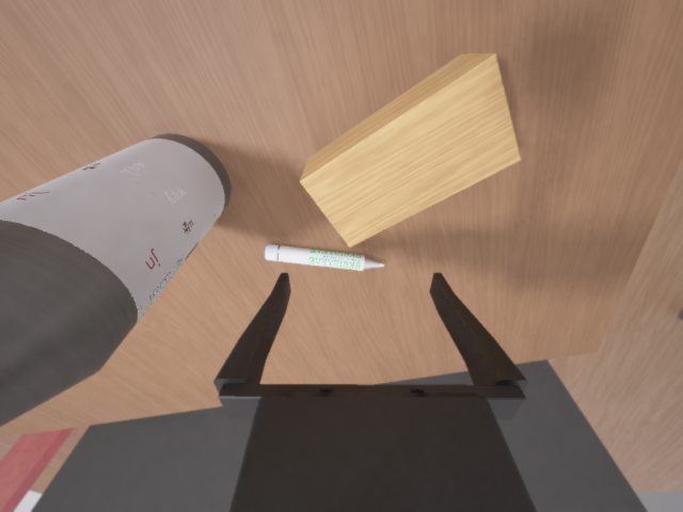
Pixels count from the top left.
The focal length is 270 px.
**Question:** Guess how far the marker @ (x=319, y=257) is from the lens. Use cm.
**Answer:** The marker @ (x=319, y=257) lies at roughly 24.0 cm from the camera.

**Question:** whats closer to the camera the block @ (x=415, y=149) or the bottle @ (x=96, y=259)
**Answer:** Of the block @ (x=415, y=149) and the bottle @ (x=96, y=259), the shallower in depth is the bottle.

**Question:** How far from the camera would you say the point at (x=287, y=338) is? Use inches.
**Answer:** The camera sees the point at (x=287, y=338) at a depth of 13.1 in.

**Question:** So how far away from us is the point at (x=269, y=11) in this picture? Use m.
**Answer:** The z-distance from the camera to the point at (x=269, y=11) is 0.152 m.

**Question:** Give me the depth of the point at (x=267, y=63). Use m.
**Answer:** In camera coordinates, the point at (x=267, y=63) has a depth of 0.166 m.

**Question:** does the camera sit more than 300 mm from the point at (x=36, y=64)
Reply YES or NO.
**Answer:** NO

